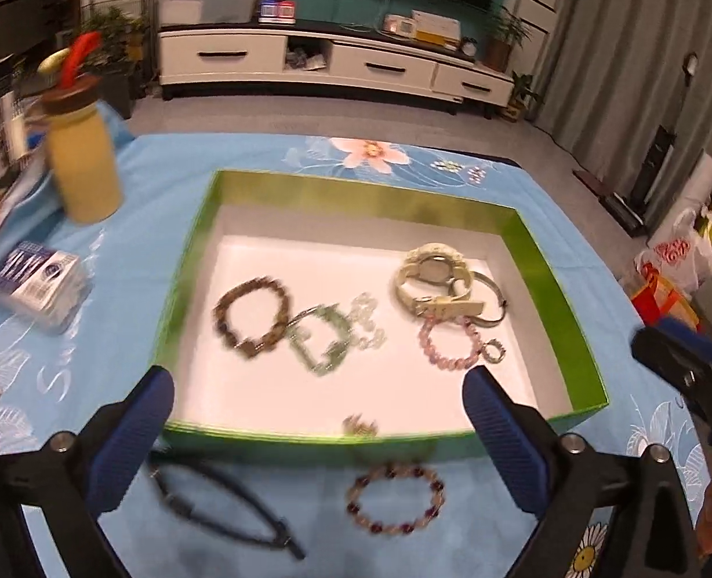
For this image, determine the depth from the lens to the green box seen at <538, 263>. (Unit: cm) About 28.2 centimetres
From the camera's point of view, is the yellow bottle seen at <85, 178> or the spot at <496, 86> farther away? The spot at <496, 86>
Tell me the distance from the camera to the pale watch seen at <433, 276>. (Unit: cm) About 31.7 centimetres
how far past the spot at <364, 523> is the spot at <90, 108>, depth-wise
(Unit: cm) About 3.1 centimetres
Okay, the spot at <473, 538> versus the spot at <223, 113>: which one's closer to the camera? The spot at <473, 538>
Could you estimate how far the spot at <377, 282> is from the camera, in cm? About 31.2 centimetres
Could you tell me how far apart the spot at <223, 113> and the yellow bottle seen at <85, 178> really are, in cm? About 139.7 centimetres
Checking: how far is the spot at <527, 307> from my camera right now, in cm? About 29.3 centimetres
